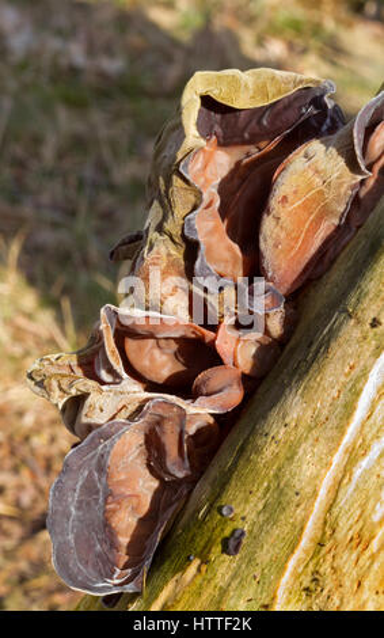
The span of the ear-shaped fungus cap located at 125,496 along its longest direction is 0.046 m.
Relative to the camera, the ear-shaped fungus cap located at 125,496 sits at a depth of 0.244 m.
